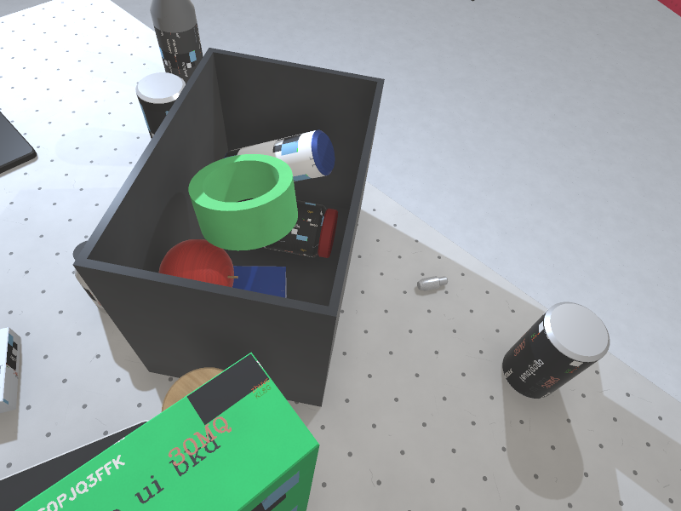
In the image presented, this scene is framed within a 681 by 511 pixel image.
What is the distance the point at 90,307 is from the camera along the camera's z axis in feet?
1.832

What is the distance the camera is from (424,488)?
1.557ft

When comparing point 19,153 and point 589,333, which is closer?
point 589,333

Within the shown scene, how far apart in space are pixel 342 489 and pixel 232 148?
44.0 centimetres

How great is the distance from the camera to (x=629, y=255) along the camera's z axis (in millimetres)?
1837

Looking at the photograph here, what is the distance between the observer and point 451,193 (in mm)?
1949

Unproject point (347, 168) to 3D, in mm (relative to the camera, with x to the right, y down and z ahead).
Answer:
(10, -117, 614)

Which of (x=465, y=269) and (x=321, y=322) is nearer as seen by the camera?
(x=321, y=322)

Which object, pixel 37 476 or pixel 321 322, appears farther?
pixel 37 476

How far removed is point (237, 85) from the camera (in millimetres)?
538

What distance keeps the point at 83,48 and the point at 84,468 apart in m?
0.883

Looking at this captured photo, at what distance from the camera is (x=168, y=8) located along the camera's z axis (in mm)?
675

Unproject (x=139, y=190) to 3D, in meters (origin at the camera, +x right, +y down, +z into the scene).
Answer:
(-0.177, -0.057, 0.403)

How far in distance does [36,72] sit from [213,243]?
619 millimetres

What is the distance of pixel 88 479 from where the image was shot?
0.679 ft

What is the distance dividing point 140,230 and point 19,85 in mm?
578

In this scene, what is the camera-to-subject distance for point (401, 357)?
1.823ft
